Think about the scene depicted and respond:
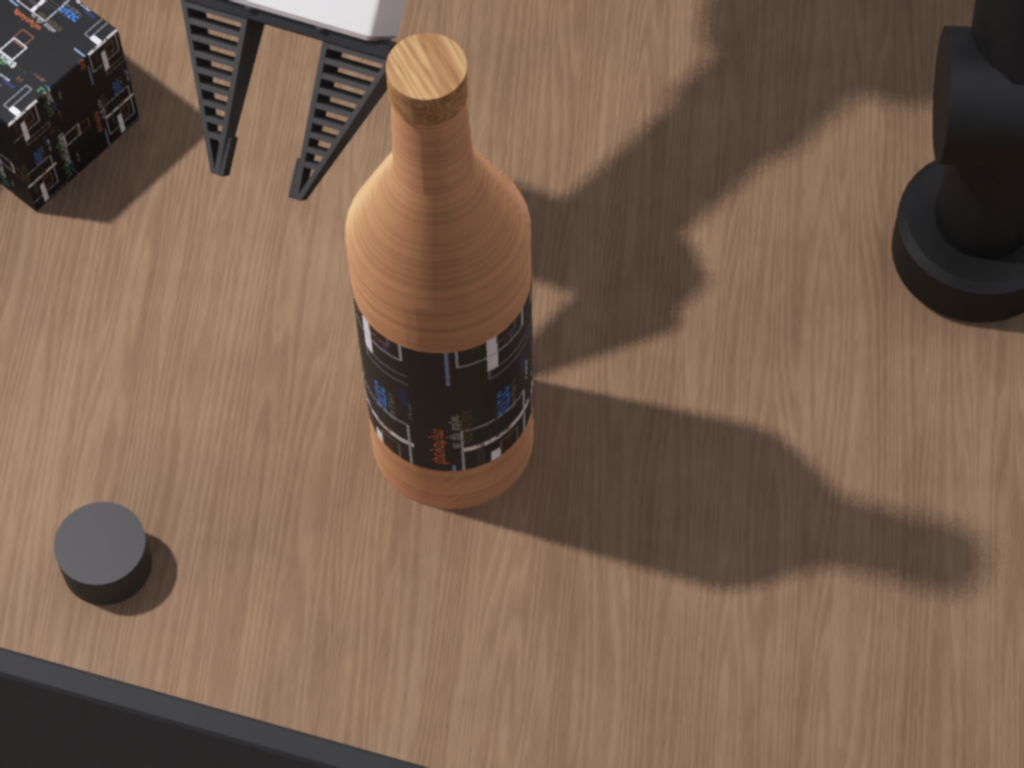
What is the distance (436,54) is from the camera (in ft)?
3.183

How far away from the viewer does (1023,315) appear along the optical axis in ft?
4.134

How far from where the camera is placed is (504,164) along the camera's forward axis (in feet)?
4.281

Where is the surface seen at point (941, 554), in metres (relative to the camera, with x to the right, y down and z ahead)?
(0.197, 0.078, 1.201)

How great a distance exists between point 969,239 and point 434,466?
0.899 feet

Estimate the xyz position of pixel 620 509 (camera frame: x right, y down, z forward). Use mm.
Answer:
(50, 58, 1214)

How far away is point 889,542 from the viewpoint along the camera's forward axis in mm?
1204

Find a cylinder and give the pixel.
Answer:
(103, 553)

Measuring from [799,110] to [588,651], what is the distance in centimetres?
31.3

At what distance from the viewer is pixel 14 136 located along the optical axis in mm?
1237

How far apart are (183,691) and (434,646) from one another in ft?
0.375

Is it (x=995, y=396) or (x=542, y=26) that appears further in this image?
(x=542, y=26)

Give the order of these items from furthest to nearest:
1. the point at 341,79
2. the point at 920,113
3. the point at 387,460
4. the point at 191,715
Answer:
the point at 920,113, the point at 387,460, the point at 341,79, the point at 191,715

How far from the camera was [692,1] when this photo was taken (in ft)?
4.431

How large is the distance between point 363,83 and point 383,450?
177mm

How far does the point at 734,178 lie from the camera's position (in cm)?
129.9

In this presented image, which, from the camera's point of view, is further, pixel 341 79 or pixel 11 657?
pixel 341 79

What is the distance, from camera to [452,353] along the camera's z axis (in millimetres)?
1084
